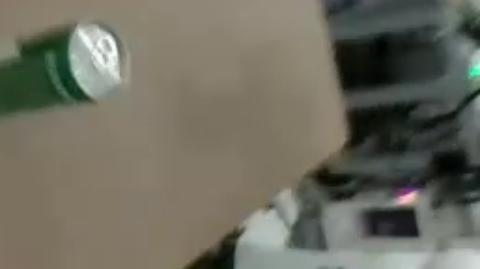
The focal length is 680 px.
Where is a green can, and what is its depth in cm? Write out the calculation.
Pixel: (77, 64)
Opposite edges: (29, 37), (47, 108)
Size in pixels = √((47 - 29)² + (108 - 37)²) = 73 px
Real size ≈ 4.6 cm
Depth = focal length × real size / size in pixels = 680 × 4.6 / 73 = 42.8 cm
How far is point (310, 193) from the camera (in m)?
2.918
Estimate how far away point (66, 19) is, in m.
0.568
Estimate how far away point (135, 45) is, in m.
0.635
